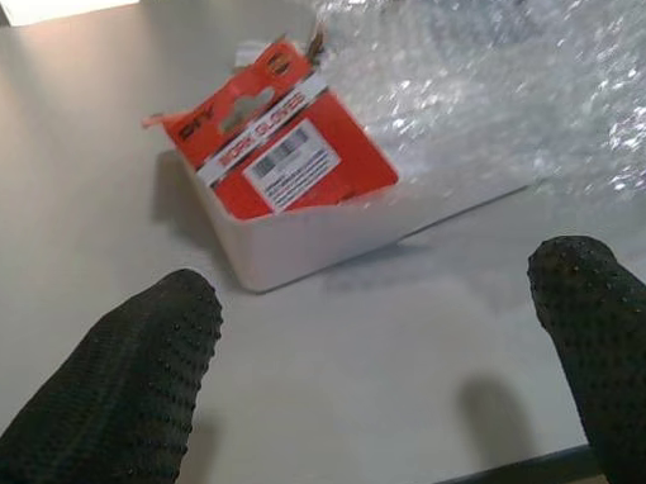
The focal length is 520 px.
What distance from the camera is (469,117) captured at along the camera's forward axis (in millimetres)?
182

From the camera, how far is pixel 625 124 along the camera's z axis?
180 millimetres

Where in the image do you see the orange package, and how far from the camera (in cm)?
[278,150], 17.7 cm

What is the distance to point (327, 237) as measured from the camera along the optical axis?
0.172 m

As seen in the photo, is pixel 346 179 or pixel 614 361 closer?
pixel 614 361

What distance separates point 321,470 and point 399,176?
9.6 centimetres

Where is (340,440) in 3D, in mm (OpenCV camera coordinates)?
(4, 50, 127)

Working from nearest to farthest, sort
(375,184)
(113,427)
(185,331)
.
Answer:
(113,427)
(185,331)
(375,184)

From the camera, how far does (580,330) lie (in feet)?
0.261

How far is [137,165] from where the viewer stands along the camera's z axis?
0.852ft

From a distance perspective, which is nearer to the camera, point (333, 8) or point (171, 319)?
point (171, 319)

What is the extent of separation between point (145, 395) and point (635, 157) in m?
0.180

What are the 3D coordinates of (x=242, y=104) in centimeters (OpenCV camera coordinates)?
(-2.8, -4.8, 18.0)

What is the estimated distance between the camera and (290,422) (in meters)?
0.132

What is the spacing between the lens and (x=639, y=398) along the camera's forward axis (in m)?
0.065

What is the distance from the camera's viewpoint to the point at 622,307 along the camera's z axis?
7.1 cm

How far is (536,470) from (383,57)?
5.88 inches
